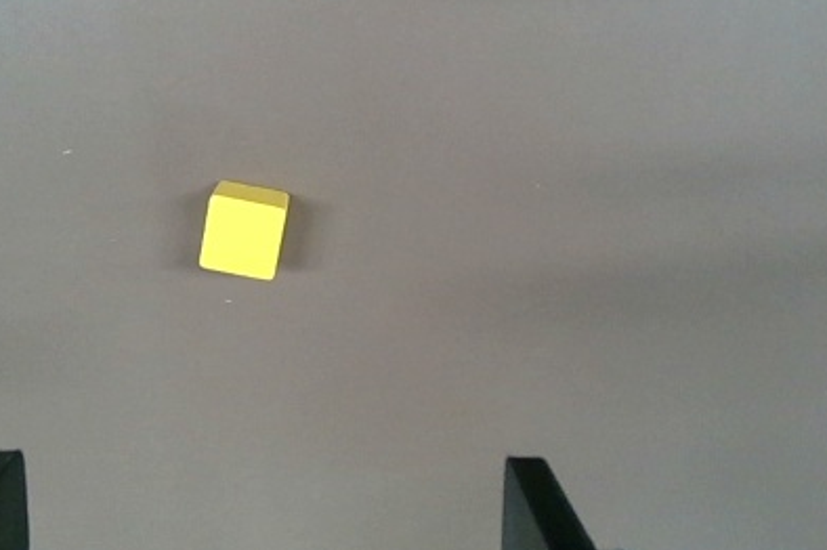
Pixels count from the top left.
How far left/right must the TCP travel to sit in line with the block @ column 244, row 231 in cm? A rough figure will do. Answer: Looks like 4cm left.
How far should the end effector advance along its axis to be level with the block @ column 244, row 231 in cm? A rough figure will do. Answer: Close to 36cm.
